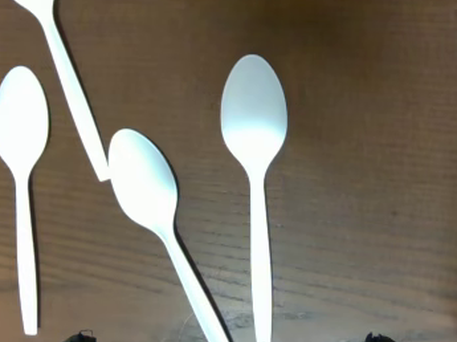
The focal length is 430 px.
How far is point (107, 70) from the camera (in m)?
0.255
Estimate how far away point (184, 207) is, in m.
0.257
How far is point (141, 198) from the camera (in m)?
0.258
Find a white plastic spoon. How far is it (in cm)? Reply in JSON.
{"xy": [19, 114], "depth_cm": 26.4}
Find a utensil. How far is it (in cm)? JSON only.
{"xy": [252, 98], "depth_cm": 24.3}
